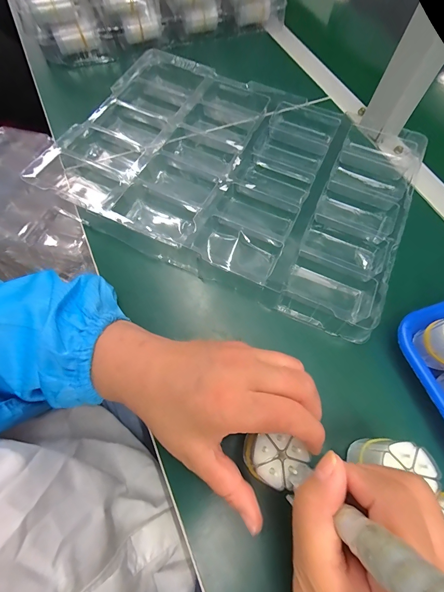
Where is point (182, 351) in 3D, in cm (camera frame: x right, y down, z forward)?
(-3.0, 4.3, 22.6)

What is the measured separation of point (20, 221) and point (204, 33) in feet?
1.513

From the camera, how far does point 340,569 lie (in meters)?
0.138

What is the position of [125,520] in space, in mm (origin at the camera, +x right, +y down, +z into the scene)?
(-90, 211, 278)

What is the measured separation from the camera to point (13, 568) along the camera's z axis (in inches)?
6.65

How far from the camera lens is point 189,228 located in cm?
33.5

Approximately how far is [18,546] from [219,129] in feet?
1.518

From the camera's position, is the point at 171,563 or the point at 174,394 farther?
the point at 171,563

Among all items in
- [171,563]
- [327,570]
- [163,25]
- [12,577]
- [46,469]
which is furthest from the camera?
[163,25]

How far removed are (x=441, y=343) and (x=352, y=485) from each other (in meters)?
0.162

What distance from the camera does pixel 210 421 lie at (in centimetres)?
17.8

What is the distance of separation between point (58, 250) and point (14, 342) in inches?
11.86

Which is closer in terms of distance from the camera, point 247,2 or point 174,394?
point 174,394

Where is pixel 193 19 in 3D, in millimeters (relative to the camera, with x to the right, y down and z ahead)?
(-46, -451, 484)

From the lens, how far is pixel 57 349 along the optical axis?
21.3 cm

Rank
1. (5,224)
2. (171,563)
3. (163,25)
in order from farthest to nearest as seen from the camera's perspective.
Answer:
(5,224)
(163,25)
(171,563)

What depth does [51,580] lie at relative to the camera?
18.3 centimetres

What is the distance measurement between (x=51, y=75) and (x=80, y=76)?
0.044 m

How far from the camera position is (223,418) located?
17.7cm

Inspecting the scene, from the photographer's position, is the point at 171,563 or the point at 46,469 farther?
the point at 171,563

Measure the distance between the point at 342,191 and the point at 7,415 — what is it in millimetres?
409

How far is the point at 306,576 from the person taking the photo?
0.459 feet

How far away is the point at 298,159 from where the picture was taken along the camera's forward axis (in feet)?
1.281
